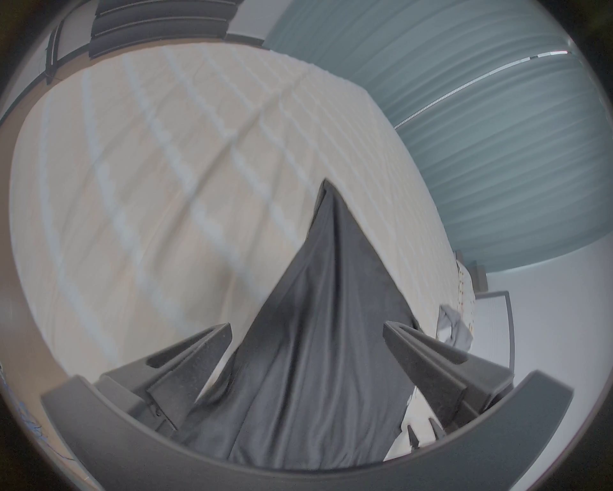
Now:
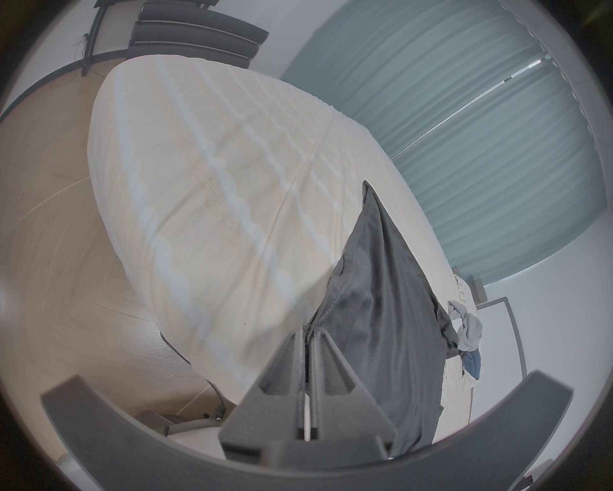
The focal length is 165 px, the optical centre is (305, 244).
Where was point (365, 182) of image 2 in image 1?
[324, 183]
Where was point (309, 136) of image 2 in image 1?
[221, 125]
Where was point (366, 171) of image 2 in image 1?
[337, 155]
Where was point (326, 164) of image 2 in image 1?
[239, 172]
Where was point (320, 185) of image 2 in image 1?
[206, 228]
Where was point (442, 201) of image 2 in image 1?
[451, 177]
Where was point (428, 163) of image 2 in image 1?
[438, 132]
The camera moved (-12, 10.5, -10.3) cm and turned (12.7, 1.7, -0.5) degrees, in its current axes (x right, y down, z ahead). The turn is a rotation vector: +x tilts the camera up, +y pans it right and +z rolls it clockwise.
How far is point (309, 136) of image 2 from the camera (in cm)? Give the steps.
Match in image 1: (221, 125)
Lens distortion: too large to triangulate
Depth by eye ~ 30.1 cm
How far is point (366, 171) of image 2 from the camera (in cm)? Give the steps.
Match in image 1: (337, 155)
Lens distortion: too large to triangulate
Depth by eye ~ 43.6 cm
